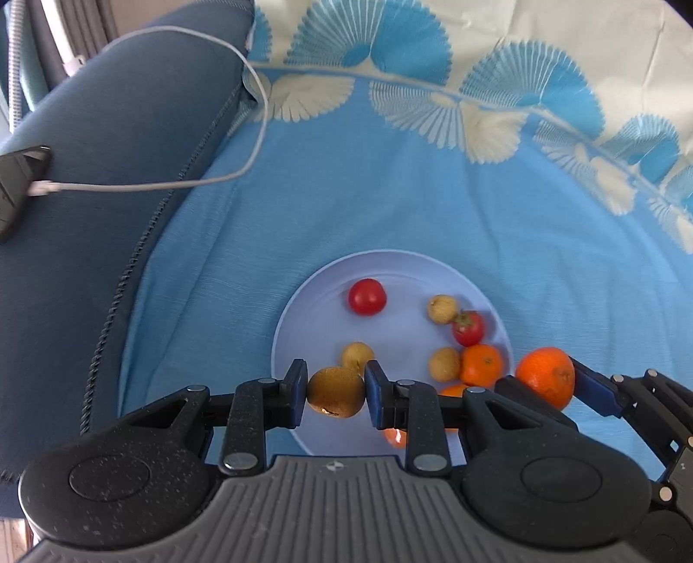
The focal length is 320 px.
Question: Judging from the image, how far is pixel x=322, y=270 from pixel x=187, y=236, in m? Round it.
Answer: 0.14 m

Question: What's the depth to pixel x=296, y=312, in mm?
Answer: 249 mm

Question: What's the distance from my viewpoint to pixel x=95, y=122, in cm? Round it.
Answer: 18 cm

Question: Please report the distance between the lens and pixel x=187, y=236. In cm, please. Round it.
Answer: 29 cm

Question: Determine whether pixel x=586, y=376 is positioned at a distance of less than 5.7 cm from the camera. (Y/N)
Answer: N

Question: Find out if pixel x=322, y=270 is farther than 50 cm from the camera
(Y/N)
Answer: N

